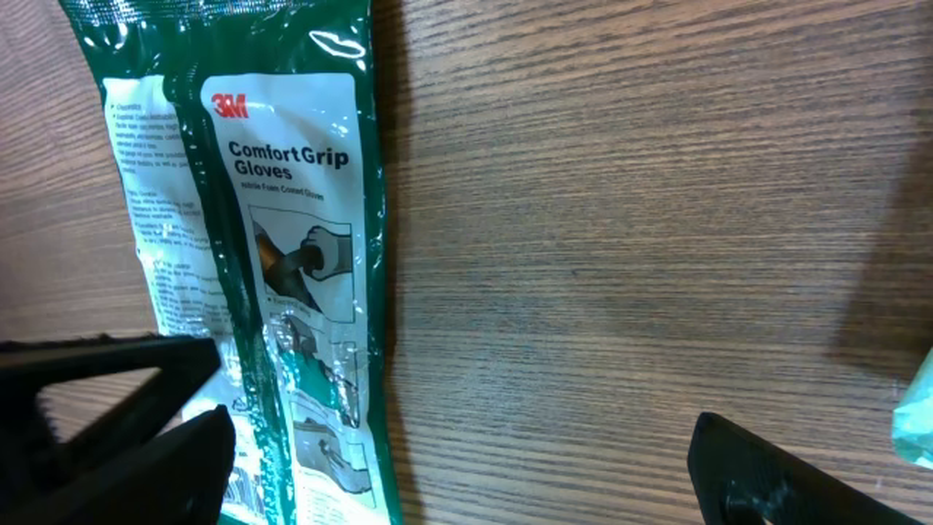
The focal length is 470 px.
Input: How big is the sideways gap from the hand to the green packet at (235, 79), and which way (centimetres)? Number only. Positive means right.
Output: -7.7
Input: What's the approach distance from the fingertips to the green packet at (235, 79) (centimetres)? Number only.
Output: 9.8
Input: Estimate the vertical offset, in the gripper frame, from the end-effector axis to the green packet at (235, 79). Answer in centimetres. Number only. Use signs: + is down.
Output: -6.1
